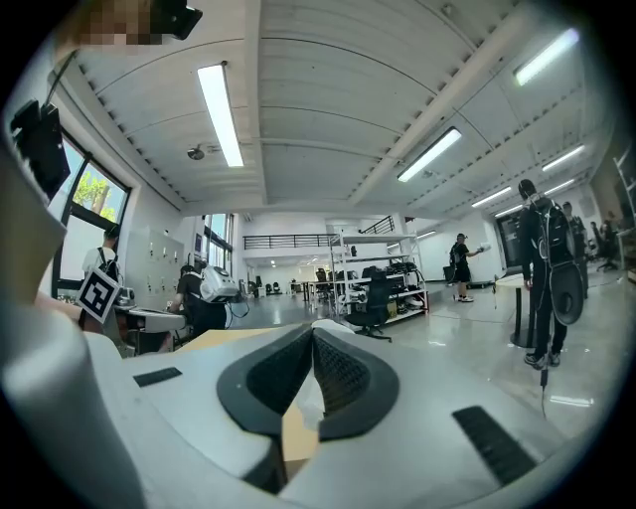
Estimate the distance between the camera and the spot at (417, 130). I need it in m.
Around 1.32 m
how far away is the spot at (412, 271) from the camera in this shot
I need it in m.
Around 2.85 m
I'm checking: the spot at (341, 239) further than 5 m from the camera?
No
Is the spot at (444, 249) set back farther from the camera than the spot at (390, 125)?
Yes
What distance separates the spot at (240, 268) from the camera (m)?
Around 4.80 m
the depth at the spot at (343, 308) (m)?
Around 2.83 m
